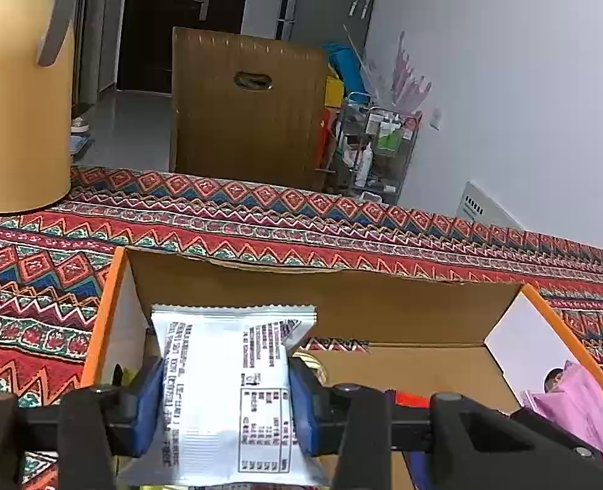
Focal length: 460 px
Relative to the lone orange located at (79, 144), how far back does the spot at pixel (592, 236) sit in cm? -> not found
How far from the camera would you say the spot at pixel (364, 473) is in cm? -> 7.0 cm
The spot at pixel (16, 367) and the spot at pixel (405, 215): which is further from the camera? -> the spot at pixel (405, 215)
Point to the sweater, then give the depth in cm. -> not visible
